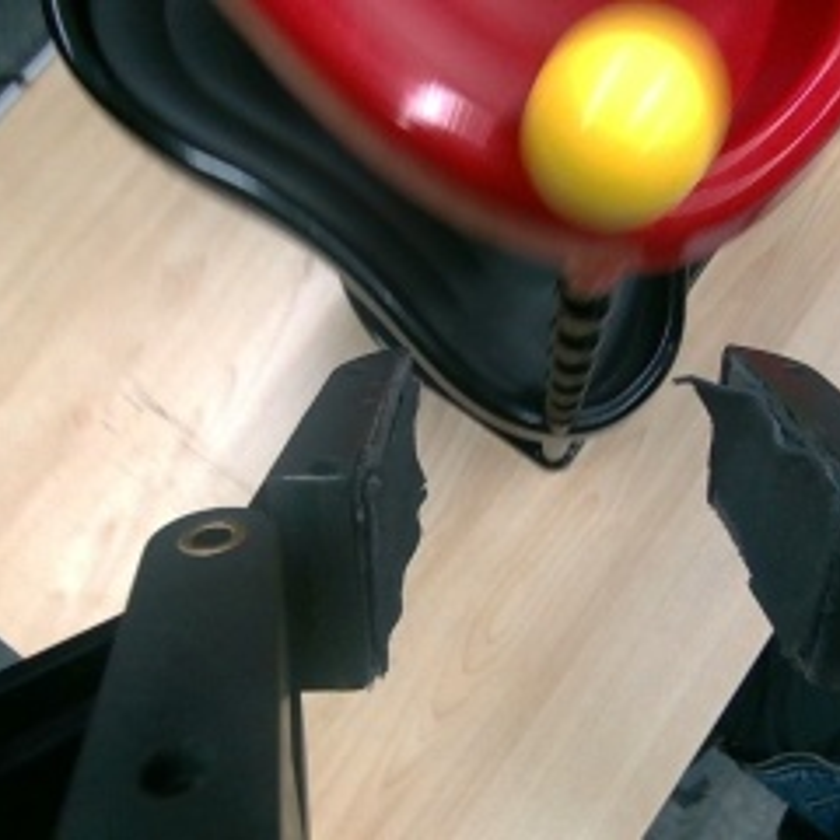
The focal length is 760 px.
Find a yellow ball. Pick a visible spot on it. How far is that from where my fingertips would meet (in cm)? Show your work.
Where the fingertips would meet: pixel (575, 471), depth ≈ 11.4 cm
Yellow ball: pixel (628, 113), depth ≈ 11.4 cm
Forward = object depth - fingertip depth = 11.4 - 11.4 = 0.0 cm
Right of the fingertips ≈ 0.8 cm
Down from the fingertips ≈ -5.4 cm
Straight-line distance = √(forward² + right² + down²) = √(0.0² + 0.8² + (-5.4)²) = 5.5 cm
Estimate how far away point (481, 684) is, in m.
0.43
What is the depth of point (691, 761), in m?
0.42
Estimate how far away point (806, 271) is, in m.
0.47
